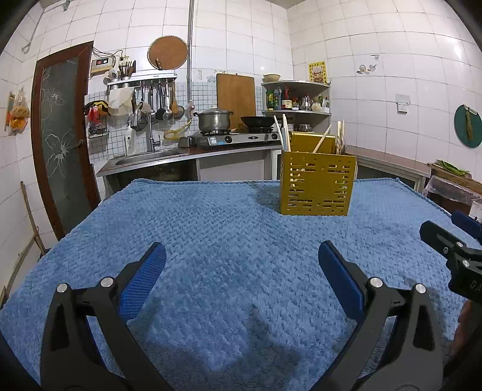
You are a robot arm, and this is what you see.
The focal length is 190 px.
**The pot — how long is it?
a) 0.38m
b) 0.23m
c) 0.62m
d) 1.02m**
b

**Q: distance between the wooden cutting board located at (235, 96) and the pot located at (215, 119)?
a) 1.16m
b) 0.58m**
b

